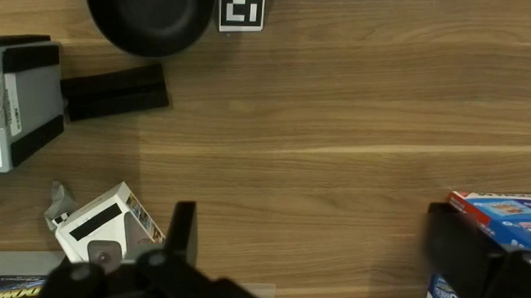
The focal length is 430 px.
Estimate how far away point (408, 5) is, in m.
0.643
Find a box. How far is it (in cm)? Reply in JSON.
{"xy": [112, 220], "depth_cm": 67.0}
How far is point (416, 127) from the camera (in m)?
0.702
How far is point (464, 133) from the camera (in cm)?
70.8
